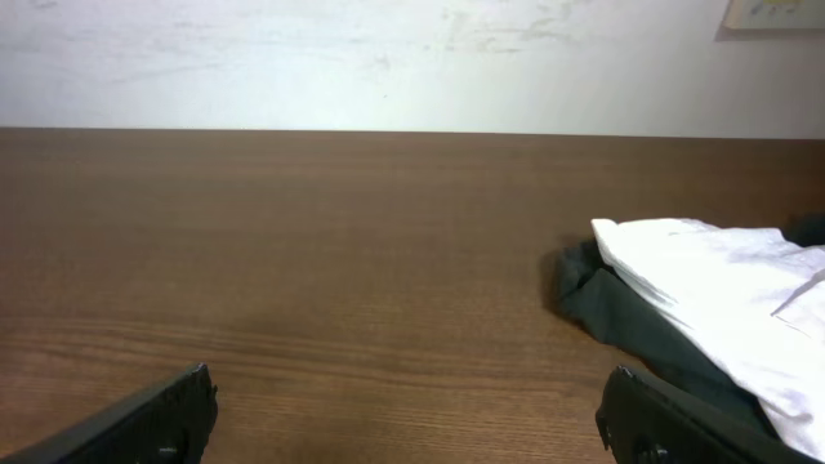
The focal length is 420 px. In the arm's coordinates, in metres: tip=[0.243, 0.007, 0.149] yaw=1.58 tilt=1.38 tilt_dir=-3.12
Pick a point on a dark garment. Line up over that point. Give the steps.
Dark garment: at (620, 316)
Going straight down, the gripper lands: below the picture
Gap right in the picture ≈ 0.148 m
Gap up in the picture ≈ 0.155 m
Picture right, in the arm's axes = (cos(yaw), sin(yaw)) = (cos(1.58), sin(1.58)) = (-0.009, 1.000)
Picture up, in the arm's axes = (-sin(yaw), cos(yaw)) = (-1.000, -0.009)
Move = gap right * picture right + gap up * picture up = 0.148 * (-0.009, 1.000) + 0.155 * (-1.000, -0.009) = (-0.156, 0.147) m
Target = tip + move = (0.243, 0.007) + (-0.156, 0.147) = (0.087, 0.154) m
Distance to move = sqrt((-0.156)^2 + 0.147^2) = 0.214 m
Lined up before the move (within 0.02 m)? 0.214 >= 0.02, so no
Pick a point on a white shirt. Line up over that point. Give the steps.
White shirt: at (721, 284)
Going straight down, the gripper lands: below the picture
Gap right in the picture ≈ 0.238 m
Gap up in the picture ≈ 0.185 m
Picture right, in the arm's axes = (cos(yaw), sin(yaw)) = (cos(1.58), sin(1.58)) = (-0.009, 1.000)
Picture up, in the arm's axes = (-sin(yaw), cos(yaw)) = (-1.000, -0.009)
Move = gap right * picture right + gap up * picture up = 0.238 * (-0.009, 1.000) + 0.185 * (-1.000, -0.009) = (-0.187, 0.236) m
Target = tip + move = (0.243, 0.007) + (-0.187, 0.236) = (0.056, 0.243) m
Distance to move = sqrt((-0.187)^2 + 0.236^2) = 0.301 m
Lined up before the move (within 0.02 m)? 0.301 >= 0.02, so no
